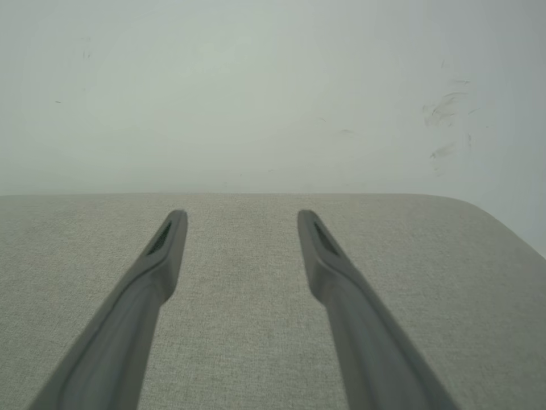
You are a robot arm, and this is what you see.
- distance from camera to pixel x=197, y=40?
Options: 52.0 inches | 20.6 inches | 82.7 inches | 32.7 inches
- 20.6 inches
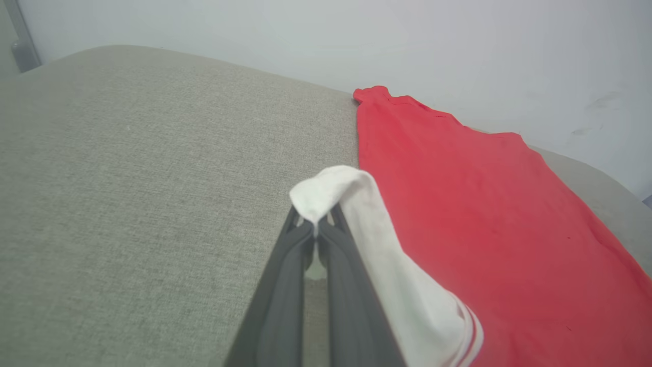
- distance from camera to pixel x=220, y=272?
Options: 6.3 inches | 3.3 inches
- 6.3 inches
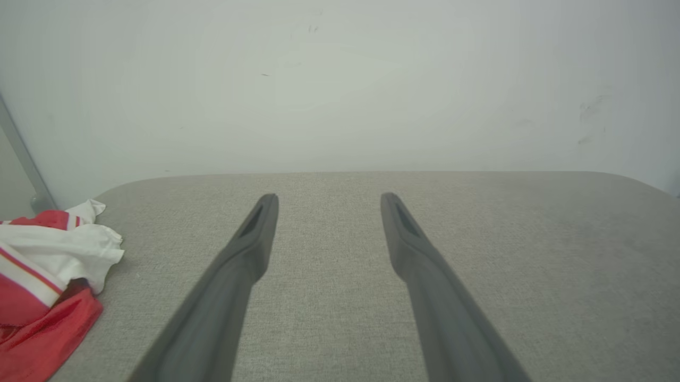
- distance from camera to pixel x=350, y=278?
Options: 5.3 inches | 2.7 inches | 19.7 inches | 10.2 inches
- 10.2 inches
